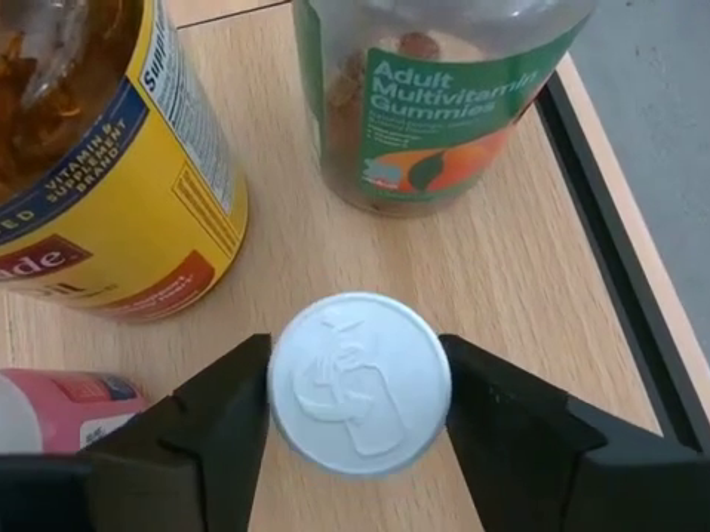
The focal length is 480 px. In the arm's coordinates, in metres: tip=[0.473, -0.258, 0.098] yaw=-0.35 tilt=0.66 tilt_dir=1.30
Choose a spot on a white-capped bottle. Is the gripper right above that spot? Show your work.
White-capped bottle: at (359, 381)
Spot straight below the gripper: (361, 352)
Error right in the picture ≈ -0.001 m
Error up in the picture ≈ -0.008 m
Picture right, in the arm's axes = (cos(yaw), sin(yaw)) = (cos(-0.35), sin(-0.35)) = (0.939, -0.343)
Picture up, in the arm's axes = (-sin(yaw), cos(yaw)) = (0.343, 0.939)
Move = error right × picture right + error up × picture up = -0.001 × (0.939, -0.343) + (-0.008) × (0.343, 0.939) = (-0.004, -0.007) m
Target = tip + move = (0.473, -0.258) + (-0.004, -0.007) = (0.469, -0.265) m
Length of the move = √((-0.004)² + (-0.007)²) = 0.008 m
Lined up (within 0.02 m)? 0.008 < 0.02, so yes
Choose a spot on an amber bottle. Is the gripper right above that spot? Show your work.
Amber bottle: at (22, 148)
Spot straight below the gripper: (361, 352)
Error right in the picture ≈ -0.048 m
Error up in the picture ≈ 0.022 m
Picture right, in the arm's axes = (cos(yaw), sin(yaw)) = (cos(-0.35), sin(-0.35)) = (0.939, -0.343)
Picture up, in the arm's axes = (-sin(yaw), cos(yaw)) = (0.343, 0.939)
Move = error right × picture right + error up × picture up = -0.048 × (0.939, -0.343) + 0.022 × (0.343, 0.939) = (-0.038, 0.037) m
Target = tip + move = (0.473, -0.258) + (-0.038, 0.037) = (0.435, -0.221) m
Length of the move = √((-0.038)² + 0.037²) = 0.053 m
Lined up (within 0.02 m)? 0.053 ≥ 0.02, so no
